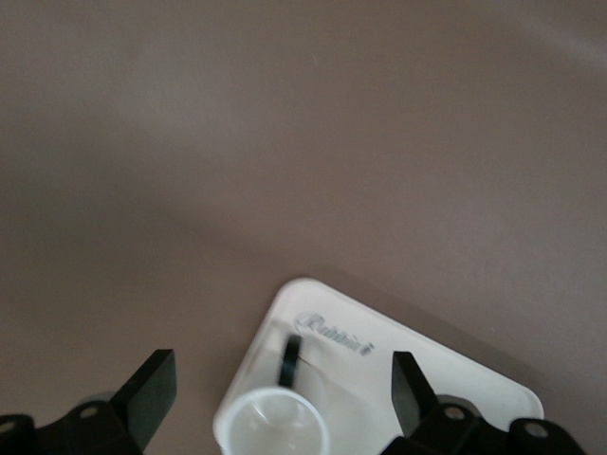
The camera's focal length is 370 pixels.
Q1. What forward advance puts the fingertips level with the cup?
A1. 23.0 cm

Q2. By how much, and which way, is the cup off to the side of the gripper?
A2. 2.8 cm to the left

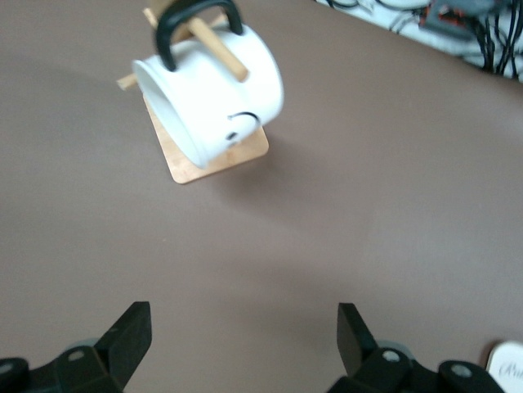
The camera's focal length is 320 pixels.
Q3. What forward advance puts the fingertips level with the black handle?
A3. 4.4 cm

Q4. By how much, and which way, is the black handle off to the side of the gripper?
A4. 5.0 cm to the left

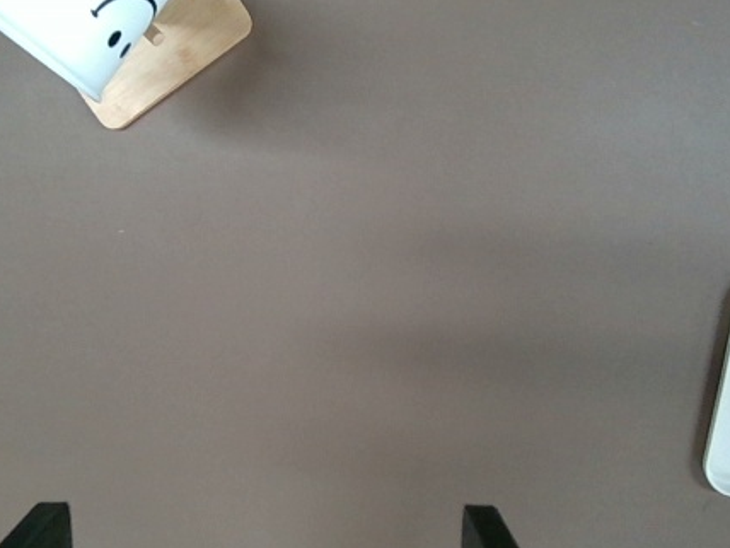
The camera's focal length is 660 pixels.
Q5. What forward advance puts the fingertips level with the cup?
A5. 15.9 cm

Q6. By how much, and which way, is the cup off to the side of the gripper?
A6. 9.6 cm to the left

